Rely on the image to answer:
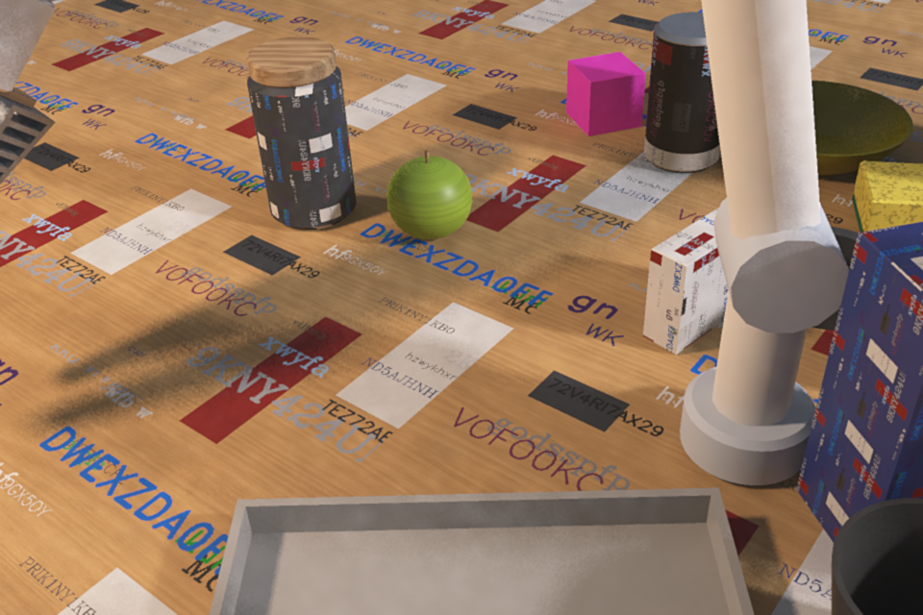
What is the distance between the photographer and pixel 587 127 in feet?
2.985

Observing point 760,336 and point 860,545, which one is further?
point 760,336

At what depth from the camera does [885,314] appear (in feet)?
1.450

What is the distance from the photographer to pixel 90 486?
0.580 metres

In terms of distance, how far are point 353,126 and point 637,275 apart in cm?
35.7

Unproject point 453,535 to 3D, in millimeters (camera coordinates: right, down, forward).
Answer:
(-4, 125, 536)

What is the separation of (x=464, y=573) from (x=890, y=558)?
20.8cm

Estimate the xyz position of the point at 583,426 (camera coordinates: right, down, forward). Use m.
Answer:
(0.075, 0.073, 0.605)

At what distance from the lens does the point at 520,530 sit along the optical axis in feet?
1.760

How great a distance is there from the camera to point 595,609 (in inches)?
19.45

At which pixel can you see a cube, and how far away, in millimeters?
[605, 93], 892 millimeters

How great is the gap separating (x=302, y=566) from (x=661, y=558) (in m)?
0.191

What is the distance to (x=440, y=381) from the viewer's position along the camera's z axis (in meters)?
0.644

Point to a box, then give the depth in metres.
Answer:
[686, 287], 0.623 metres

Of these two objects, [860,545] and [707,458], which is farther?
[707,458]

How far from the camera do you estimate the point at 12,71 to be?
0.537 meters

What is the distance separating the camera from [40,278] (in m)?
0.760

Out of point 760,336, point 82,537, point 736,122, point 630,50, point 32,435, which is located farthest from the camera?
point 630,50

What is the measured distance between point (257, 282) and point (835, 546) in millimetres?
466
